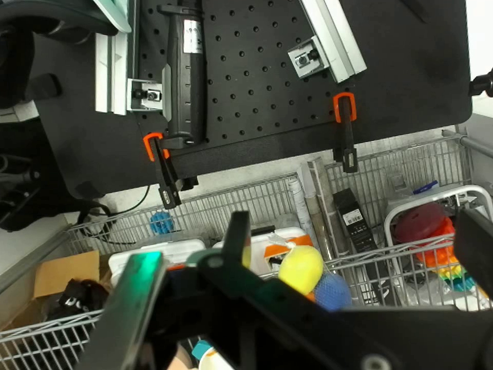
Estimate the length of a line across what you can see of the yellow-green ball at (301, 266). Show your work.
Physical size ≈ 6.4 cm
Edge pixels: (285, 256), (319, 278)
Size in pixels = √((319 - 285)² + (278 - 256)²) = 40 px
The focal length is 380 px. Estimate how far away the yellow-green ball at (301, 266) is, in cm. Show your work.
Distance from the camera = focal length · physical size / size in pixels = 380 · 6.4 / 40 = 60.8 cm
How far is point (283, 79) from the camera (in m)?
0.512
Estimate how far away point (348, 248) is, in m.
1.191
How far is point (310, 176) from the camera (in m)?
1.160
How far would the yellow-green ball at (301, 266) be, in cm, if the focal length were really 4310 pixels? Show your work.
Distance from the camera = focal length · physical size / size in pixels = 4310 · 6.4 / 40 = 689.6 cm
